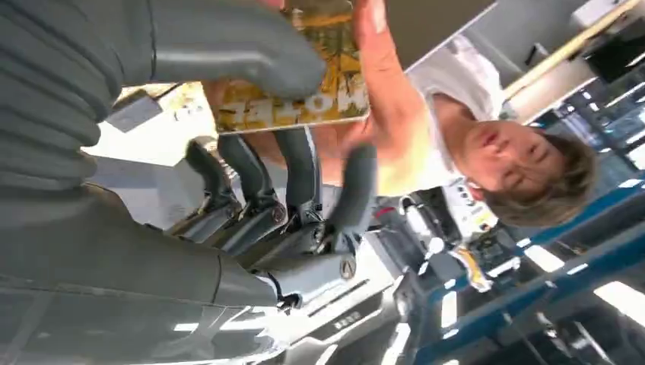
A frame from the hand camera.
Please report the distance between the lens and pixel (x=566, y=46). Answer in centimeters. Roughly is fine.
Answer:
From the viewpoint of this photo, pixel (x=566, y=46) is 211 cm away.
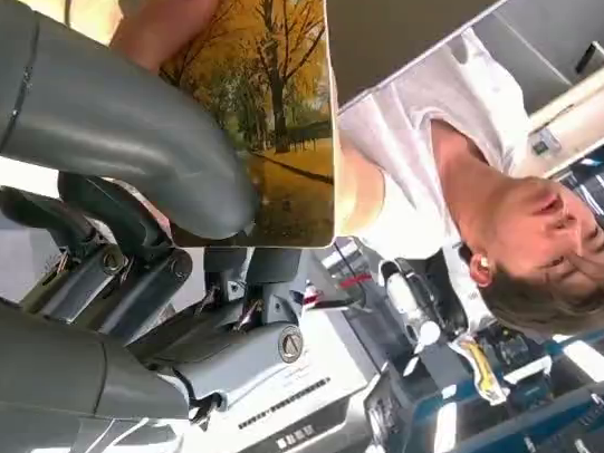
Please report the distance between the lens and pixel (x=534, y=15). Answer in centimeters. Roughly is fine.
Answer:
From the viewpoint of this photo, pixel (x=534, y=15) is 237 cm away.
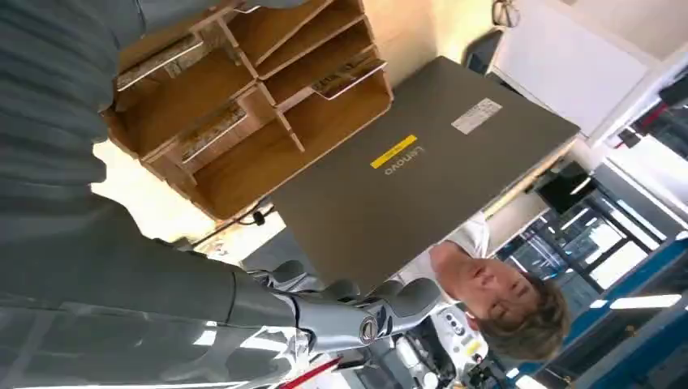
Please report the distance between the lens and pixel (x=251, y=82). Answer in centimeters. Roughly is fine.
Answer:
From the viewpoint of this photo, pixel (x=251, y=82) is 26 cm away.
